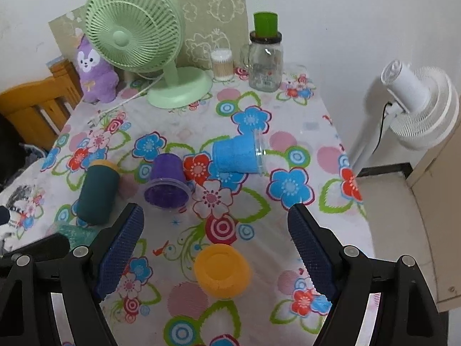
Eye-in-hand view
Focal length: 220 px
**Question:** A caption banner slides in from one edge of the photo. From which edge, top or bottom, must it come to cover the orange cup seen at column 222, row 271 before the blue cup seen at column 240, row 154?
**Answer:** bottom

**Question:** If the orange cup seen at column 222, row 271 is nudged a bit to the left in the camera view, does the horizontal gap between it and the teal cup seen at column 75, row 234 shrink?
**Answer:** yes

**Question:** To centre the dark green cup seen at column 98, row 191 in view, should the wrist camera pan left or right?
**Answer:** left

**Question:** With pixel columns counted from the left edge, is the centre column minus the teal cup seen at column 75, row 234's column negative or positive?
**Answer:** positive

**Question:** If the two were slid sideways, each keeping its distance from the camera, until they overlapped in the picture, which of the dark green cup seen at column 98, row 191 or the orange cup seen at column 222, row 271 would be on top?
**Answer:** the orange cup

